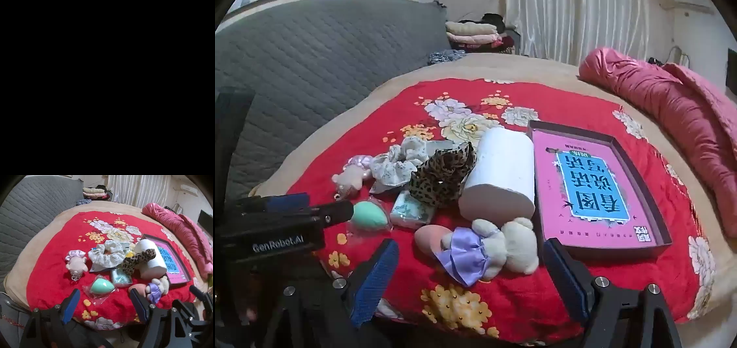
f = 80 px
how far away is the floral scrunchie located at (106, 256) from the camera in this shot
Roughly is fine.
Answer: The depth is 22 cm.
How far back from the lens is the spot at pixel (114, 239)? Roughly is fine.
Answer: Around 37 cm.
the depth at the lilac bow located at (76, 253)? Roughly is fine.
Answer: 24 cm or so.
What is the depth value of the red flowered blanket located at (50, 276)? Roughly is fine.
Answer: About 21 cm from the camera.
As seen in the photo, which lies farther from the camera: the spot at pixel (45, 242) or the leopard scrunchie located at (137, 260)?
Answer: The spot at pixel (45, 242) is further.
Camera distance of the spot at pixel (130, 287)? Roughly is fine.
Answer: The camera is 21 cm from the spot at pixel (130, 287).
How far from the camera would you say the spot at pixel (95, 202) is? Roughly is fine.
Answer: 118 cm.
